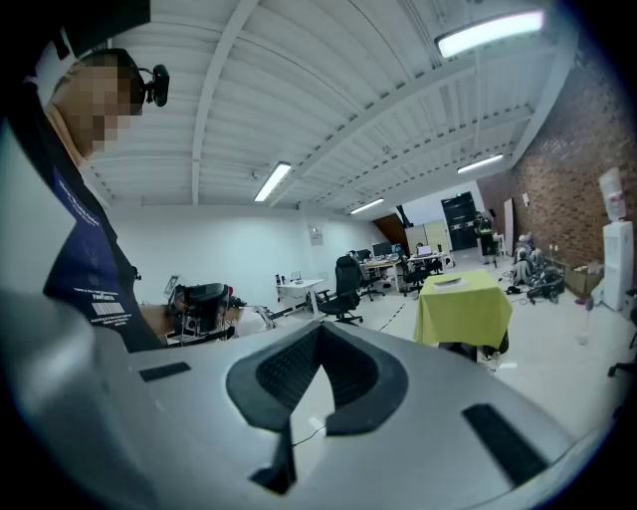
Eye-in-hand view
**Question:** As seen in the photo, which lies farther from the camera: the surface at x=314, y=263 or the book at x=445, y=285?
**Answer:** The surface at x=314, y=263

**Question:** How far is the surface at x=243, y=192 from me, looking through this camera? Give it in m.
**Answer:** 3.07 m

**Question:** What depth would a depth sensor at the camera report for the surface at x=313, y=147? Give it in m.
**Answer:** 2.17 m

